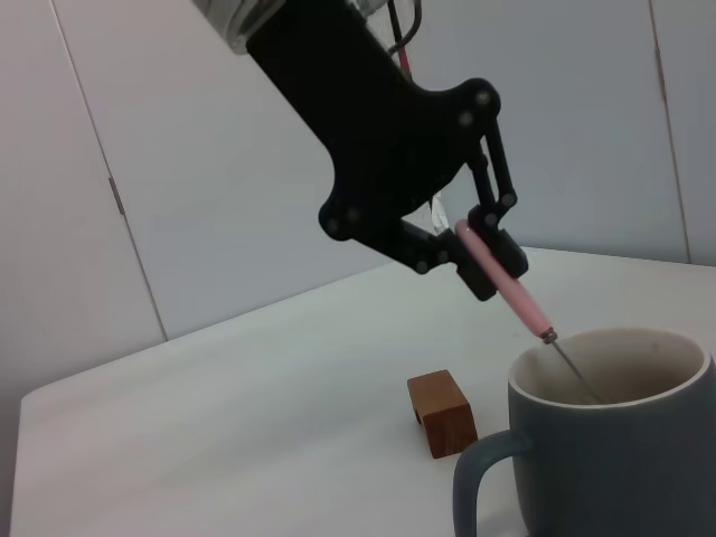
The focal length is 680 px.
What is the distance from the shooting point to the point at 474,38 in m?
0.83

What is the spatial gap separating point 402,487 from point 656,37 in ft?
1.48

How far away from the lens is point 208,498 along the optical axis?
0.45 meters

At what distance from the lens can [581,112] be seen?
713 mm

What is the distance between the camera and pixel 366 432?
484mm

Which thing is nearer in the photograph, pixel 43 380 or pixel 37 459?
pixel 37 459

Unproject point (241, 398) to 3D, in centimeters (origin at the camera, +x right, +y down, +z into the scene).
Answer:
(-11.2, 11.6, 61.0)

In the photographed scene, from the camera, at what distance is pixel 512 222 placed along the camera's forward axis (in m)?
0.89

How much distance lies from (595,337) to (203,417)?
41.2 cm

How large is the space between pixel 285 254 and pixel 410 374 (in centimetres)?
42.0

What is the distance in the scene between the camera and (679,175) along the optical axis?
0.63 meters

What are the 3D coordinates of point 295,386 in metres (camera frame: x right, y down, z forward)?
(-0.062, 0.104, 0.605)

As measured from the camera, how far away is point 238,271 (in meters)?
0.92

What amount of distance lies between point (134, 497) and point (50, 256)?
0.46 metres

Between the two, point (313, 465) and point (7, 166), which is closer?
point (313, 465)

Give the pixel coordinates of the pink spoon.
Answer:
[510, 286]

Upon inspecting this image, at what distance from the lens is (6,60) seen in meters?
0.80

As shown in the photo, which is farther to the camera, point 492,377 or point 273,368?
point 273,368
